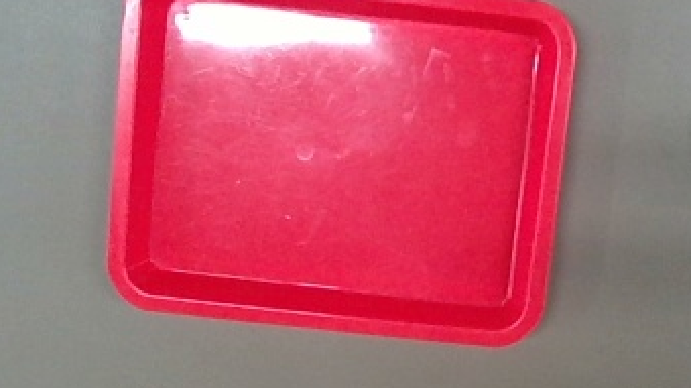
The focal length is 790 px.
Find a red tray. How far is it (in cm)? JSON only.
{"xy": [342, 149], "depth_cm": 61.6}
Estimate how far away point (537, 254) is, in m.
0.608
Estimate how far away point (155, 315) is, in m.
0.628
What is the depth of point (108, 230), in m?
0.596
